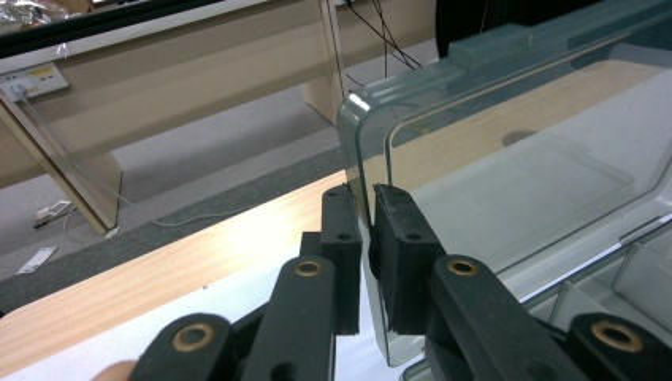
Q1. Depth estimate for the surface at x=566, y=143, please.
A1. Roughly 6.7 in.

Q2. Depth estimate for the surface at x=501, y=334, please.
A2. Roughly 2.0 in.

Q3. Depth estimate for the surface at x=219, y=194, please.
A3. Roughly 61.2 in.

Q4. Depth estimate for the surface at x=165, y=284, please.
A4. Roughly 12.1 in.

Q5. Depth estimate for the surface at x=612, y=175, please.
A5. Roughly 7.8 in.

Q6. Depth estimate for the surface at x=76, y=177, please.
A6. Roughly 52.2 in.

